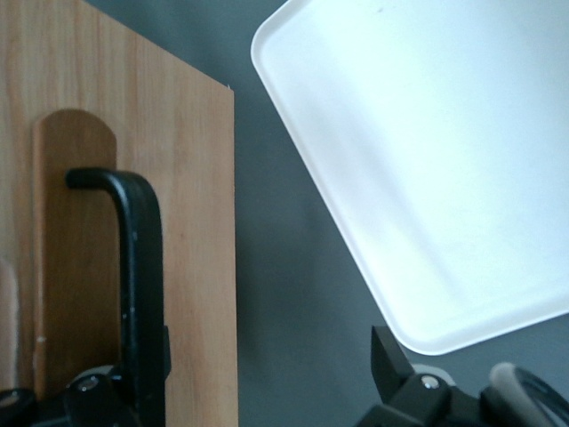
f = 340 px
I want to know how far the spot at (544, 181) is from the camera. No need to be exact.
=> around 28 centimeters
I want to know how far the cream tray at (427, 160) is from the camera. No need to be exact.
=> around 32 centimeters
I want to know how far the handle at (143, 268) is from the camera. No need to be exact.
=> around 11 centimeters
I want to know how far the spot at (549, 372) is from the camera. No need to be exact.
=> around 28 centimeters
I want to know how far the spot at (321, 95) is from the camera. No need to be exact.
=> around 36 centimeters
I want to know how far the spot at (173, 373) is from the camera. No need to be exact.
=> around 17 centimeters
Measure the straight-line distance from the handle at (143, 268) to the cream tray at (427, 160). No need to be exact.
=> around 28 centimeters
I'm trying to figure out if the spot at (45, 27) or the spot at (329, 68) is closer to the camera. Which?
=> the spot at (45, 27)
